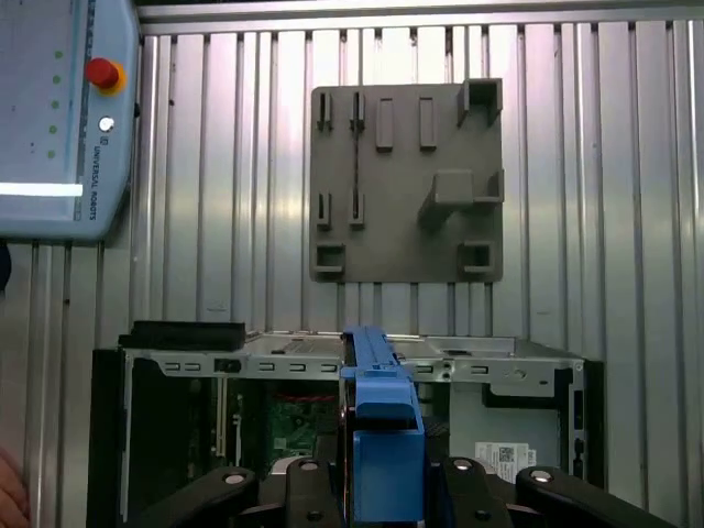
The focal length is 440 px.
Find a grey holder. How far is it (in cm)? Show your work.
Position in the image: (407, 173)
Opposite edges: (406, 86), (406, 282)
Apparent span = 282 − 86 = 196 px
Physical span ≈ 21.5 cm
Depth = focal length × physical span ÷ apparent span = 440 × 21.5 ÷ 196 = 48.3 cm
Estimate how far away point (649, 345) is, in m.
0.458
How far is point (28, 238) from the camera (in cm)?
48.3
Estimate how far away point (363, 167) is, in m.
0.479
